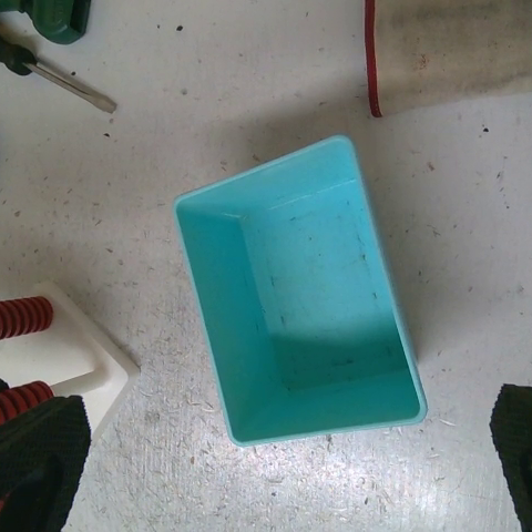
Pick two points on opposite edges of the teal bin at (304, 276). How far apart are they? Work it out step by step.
Actual span ≈ 14.0 cm
Opposite edges: (261, 166), (331, 431)
Span in pixels = sqrt((331 - 261)^2 + (431 - 166)^2) = 274 px
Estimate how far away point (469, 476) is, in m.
0.259
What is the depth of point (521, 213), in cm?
24.7
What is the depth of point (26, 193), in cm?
37.8
